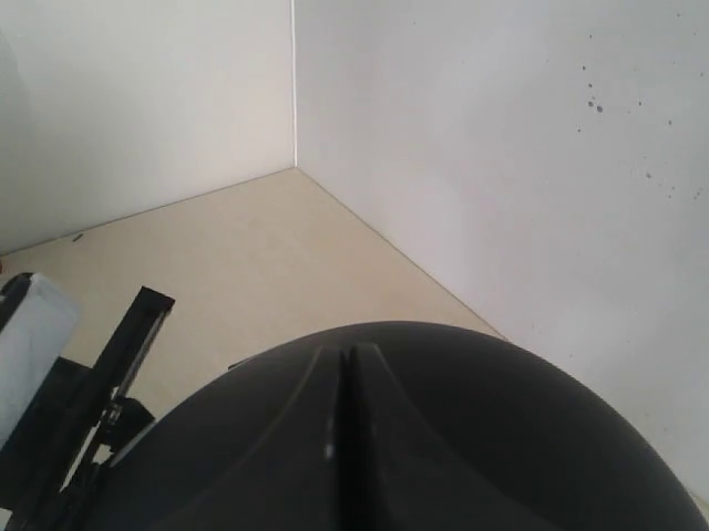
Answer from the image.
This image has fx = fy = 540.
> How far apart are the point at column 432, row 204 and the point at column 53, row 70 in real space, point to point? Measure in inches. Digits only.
18.6
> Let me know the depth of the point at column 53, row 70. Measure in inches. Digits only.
25.1
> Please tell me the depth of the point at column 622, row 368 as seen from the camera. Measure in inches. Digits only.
21.3
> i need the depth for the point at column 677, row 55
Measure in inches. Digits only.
15.4
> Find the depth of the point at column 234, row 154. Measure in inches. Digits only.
33.8
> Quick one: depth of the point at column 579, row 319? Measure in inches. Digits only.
22.1
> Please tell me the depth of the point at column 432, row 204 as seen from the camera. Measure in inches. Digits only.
26.8
